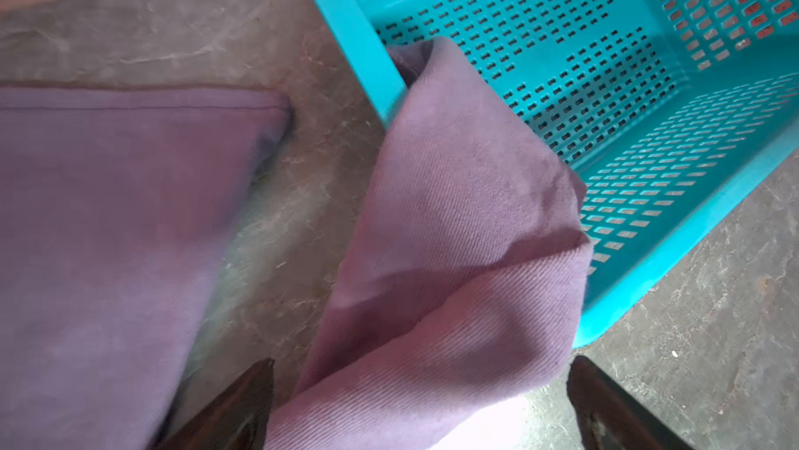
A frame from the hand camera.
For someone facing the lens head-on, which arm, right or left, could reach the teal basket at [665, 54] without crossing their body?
left
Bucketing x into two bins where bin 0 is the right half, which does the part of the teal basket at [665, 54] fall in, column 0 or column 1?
column 0
